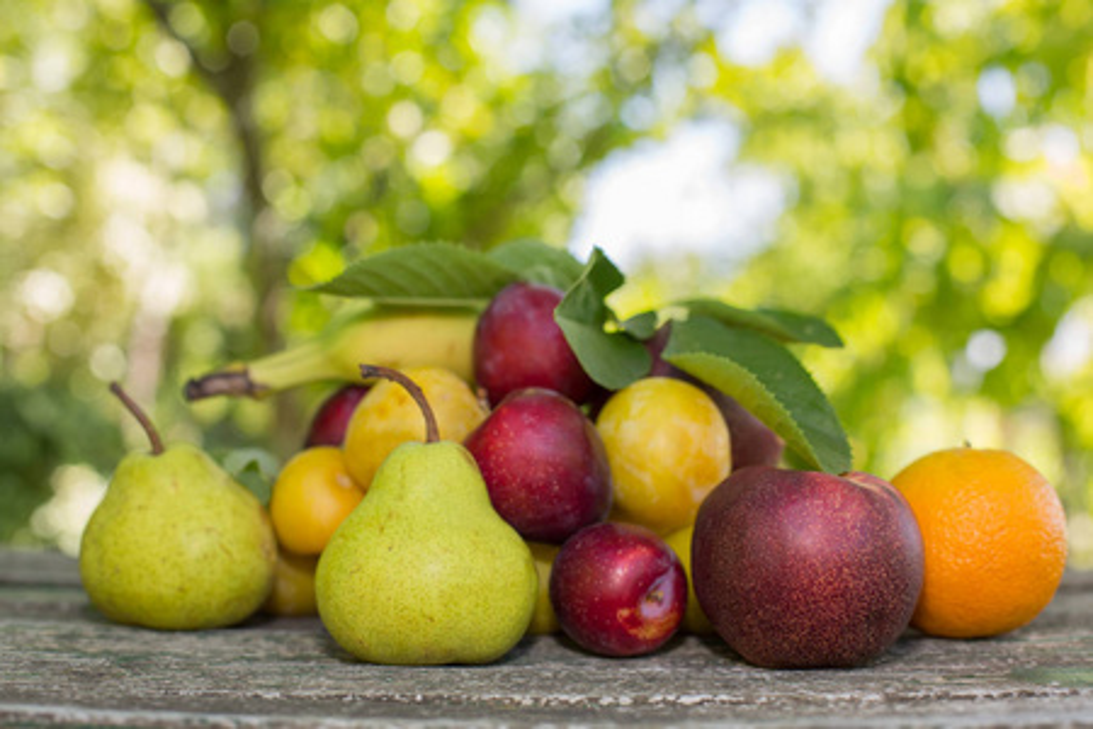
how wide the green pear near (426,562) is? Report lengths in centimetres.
7.3 cm wide.
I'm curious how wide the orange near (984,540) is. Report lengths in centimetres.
About 6.9 cm across.
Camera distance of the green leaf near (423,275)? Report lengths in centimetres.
That's 61.6 cm.
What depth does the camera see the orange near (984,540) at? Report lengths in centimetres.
Approximately 54.0 cm.
